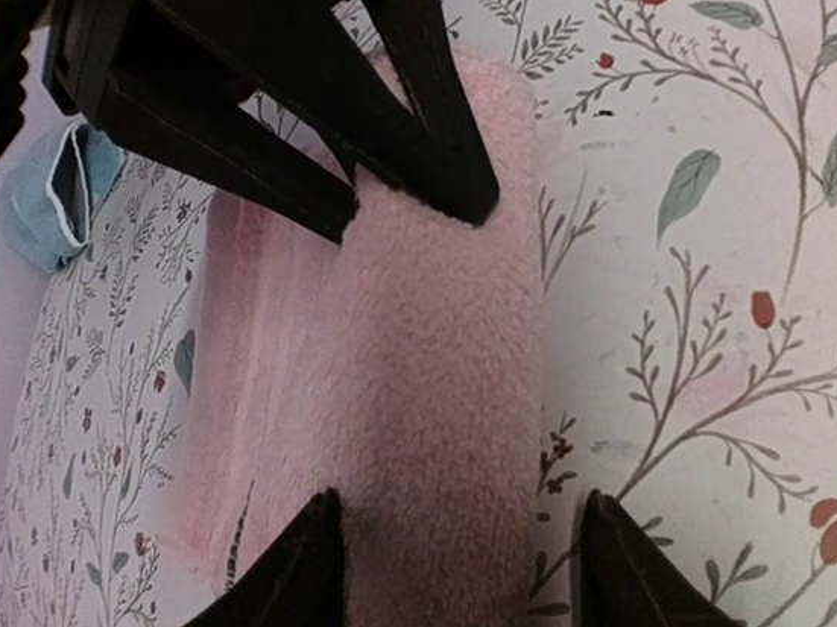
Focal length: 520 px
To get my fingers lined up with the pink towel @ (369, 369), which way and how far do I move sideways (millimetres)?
17 mm to the left
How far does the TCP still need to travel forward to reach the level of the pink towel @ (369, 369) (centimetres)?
1.2 cm
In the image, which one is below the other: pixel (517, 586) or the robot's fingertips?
pixel (517, 586)
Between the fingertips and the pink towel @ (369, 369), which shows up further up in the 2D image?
the pink towel @ (369, 369)
